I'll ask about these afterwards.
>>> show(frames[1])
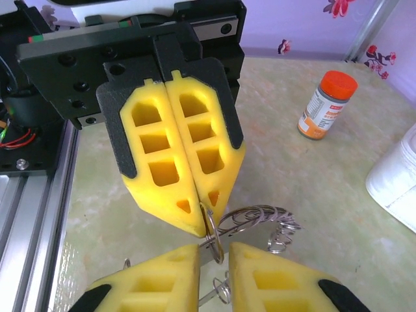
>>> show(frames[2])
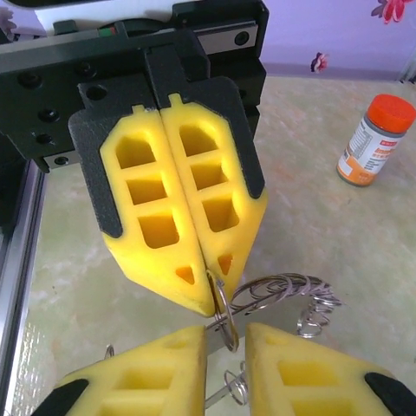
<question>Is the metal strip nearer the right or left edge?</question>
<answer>right</answer>
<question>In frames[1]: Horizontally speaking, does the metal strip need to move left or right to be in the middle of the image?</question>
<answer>left</answer>
